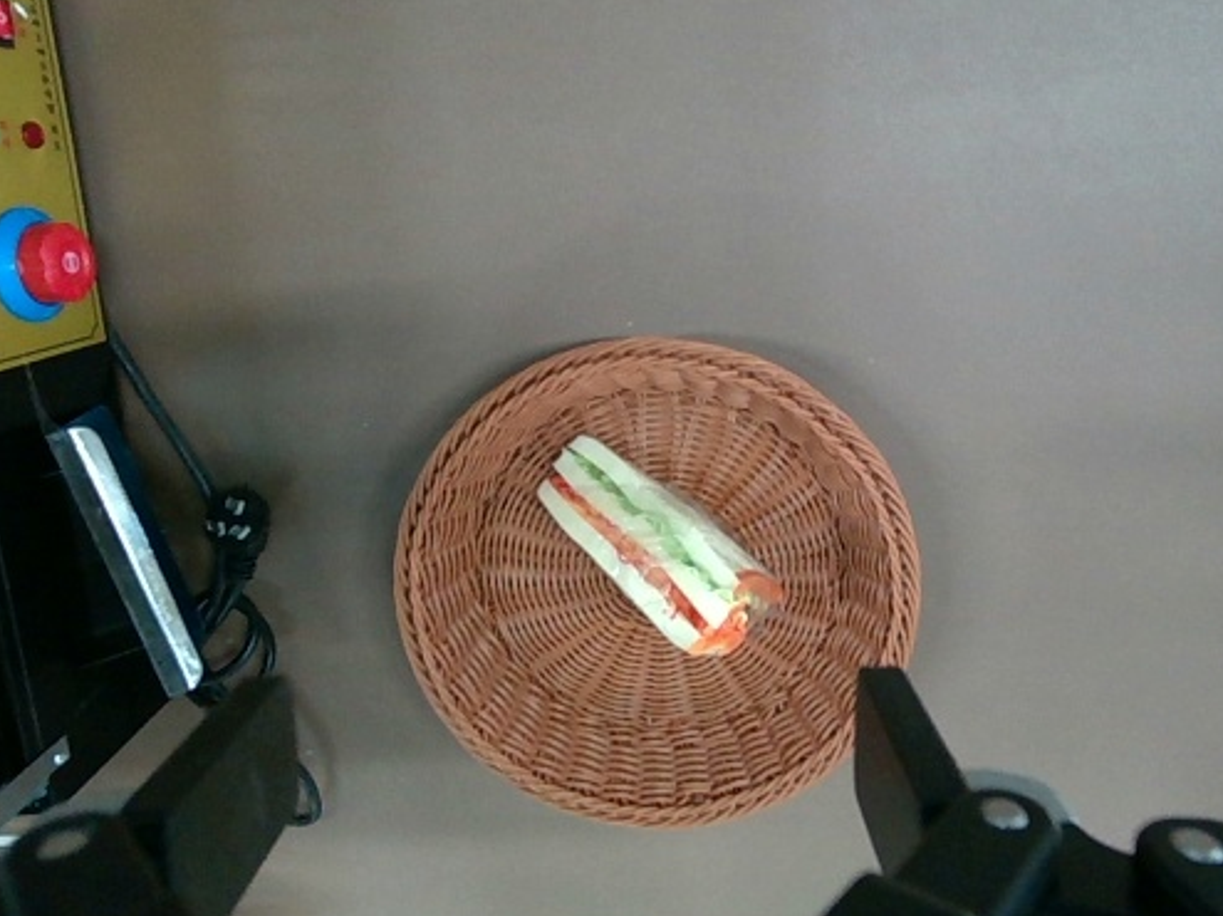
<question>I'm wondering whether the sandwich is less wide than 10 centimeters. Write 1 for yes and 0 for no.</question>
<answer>1</answer>
